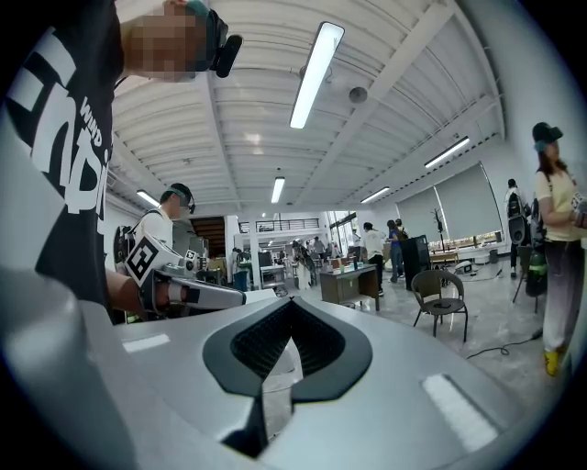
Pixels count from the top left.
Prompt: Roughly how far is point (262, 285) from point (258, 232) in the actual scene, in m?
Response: 1.71

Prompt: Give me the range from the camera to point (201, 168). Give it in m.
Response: 2.28

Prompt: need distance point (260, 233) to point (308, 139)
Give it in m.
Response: 3.22

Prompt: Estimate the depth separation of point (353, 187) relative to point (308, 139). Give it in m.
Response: 1.97

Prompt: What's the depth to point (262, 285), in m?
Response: 3.97

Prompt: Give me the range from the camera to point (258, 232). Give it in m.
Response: 4.50

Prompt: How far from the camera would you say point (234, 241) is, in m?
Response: 4.53

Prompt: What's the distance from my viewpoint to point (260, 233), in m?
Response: 4.50

